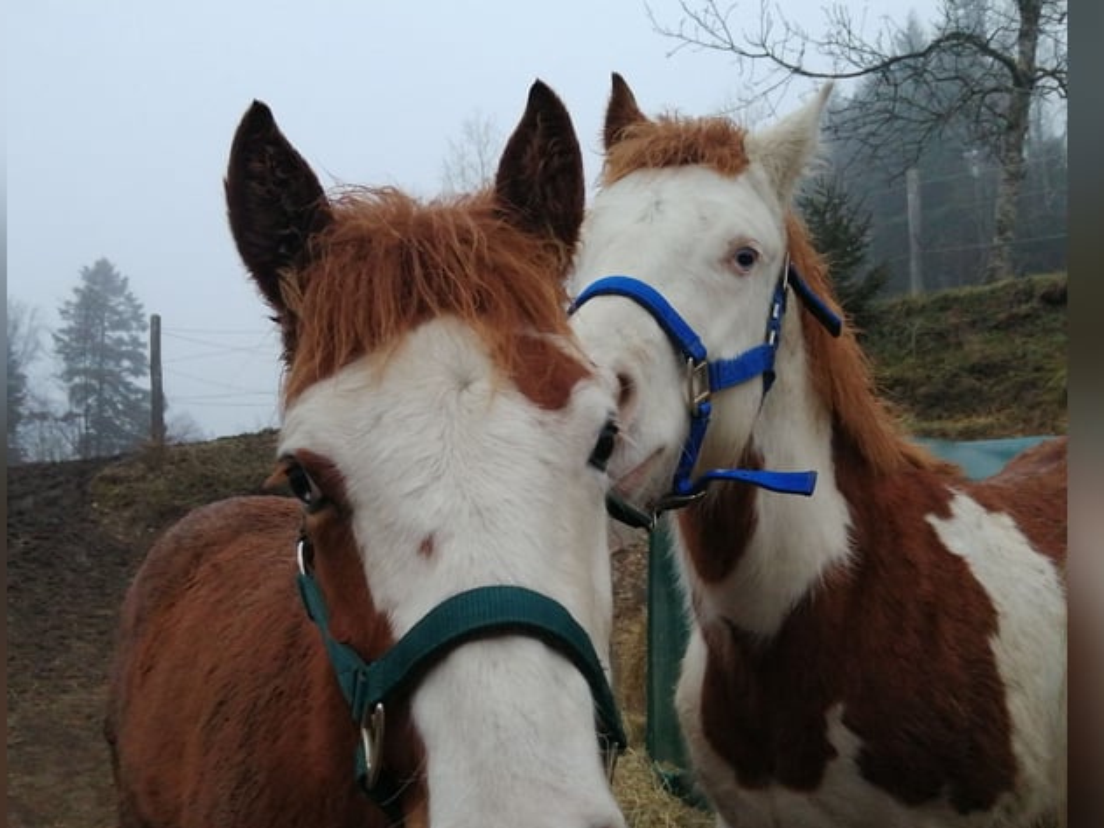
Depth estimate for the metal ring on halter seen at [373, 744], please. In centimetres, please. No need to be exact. roughly 76 centimetres
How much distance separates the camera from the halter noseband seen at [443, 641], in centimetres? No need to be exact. roughly 71 centimetres
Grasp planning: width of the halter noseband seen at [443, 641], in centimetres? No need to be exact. roughly 15 centimetres
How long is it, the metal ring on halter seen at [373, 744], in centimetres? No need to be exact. roughly 5 centimetres
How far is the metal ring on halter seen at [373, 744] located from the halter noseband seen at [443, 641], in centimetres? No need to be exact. roughly 9 centimetres
